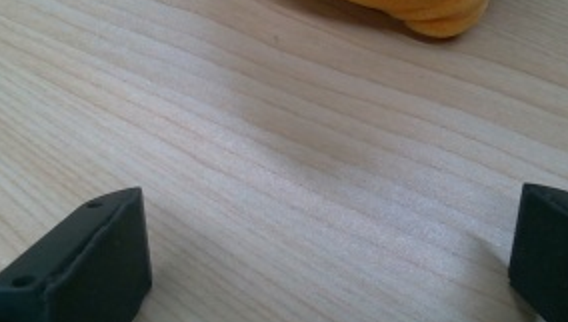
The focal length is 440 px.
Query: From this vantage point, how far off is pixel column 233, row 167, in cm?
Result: Approx. 11.7 centimetres.
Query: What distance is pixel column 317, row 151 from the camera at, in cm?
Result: Approx. 11.9 centimetres.
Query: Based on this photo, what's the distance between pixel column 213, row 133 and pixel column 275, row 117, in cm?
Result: Approx. 1.8 centimetres.
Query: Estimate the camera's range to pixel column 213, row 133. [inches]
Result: Approx. 4.8 inches.
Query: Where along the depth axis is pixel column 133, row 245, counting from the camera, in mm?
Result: Approx. 80 millimetres.
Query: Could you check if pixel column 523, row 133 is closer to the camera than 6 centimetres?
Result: No.
